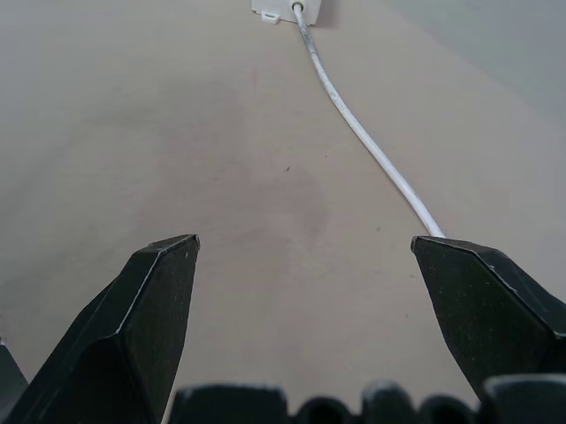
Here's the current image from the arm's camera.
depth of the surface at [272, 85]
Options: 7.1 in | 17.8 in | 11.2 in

11.2 in

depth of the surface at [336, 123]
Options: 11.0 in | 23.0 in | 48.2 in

11.0 in

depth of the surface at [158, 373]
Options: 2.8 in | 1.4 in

2.8 in

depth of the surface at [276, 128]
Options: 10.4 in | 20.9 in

10.4 in

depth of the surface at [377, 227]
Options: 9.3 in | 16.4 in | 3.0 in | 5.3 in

9.3 in

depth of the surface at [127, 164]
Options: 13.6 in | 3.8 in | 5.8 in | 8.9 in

8.9 in

